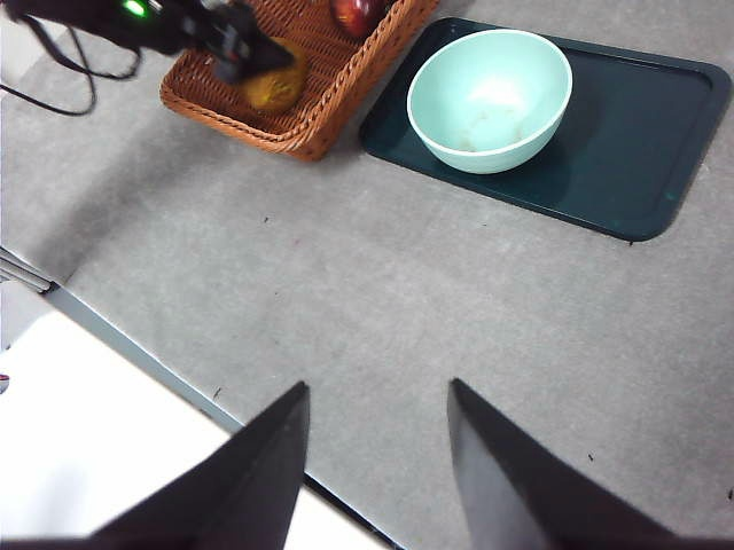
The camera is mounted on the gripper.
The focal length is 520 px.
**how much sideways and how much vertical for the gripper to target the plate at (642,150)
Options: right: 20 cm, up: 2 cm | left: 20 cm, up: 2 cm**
right: 20 cm, up: 2 cm

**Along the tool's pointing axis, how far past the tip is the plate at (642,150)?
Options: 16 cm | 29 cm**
29 cm

